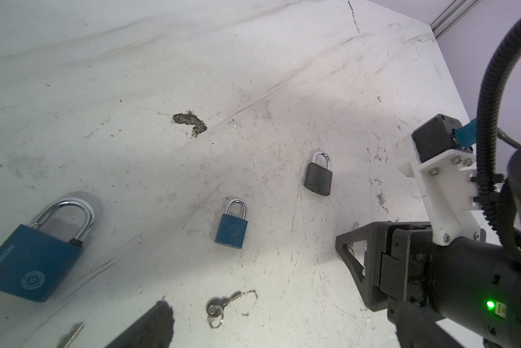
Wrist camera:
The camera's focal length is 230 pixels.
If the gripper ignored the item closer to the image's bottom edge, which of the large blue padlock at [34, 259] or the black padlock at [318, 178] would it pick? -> The black padlock.
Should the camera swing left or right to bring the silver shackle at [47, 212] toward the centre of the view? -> Left.
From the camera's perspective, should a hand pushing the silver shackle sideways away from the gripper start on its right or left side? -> Right.
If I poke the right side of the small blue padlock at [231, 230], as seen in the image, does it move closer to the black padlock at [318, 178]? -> No.
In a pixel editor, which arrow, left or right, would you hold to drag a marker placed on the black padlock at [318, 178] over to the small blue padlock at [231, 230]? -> Left.
